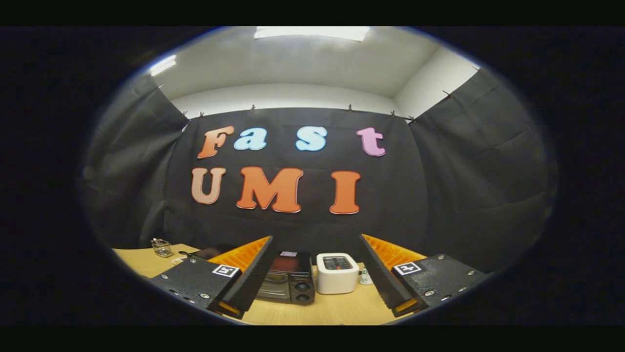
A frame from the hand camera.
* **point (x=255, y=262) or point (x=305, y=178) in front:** point (x=255, y=262)
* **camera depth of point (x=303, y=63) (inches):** 56.5
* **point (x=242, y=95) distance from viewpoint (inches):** 63.5
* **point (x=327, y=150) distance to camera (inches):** 35.4
